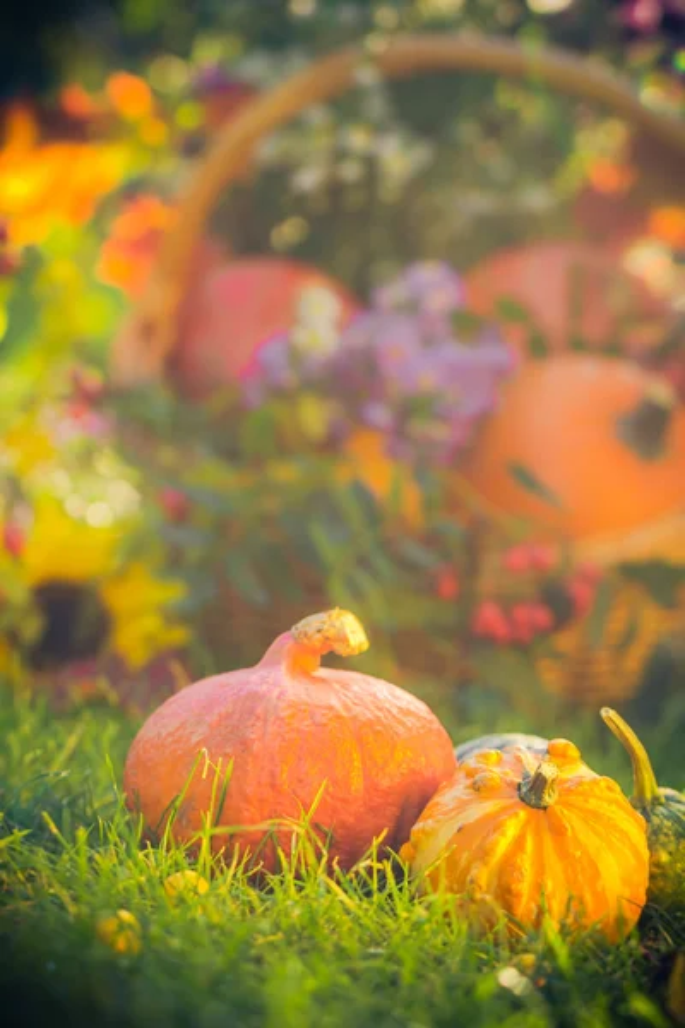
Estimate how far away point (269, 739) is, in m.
1.138
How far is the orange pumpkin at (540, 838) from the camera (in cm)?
107.7
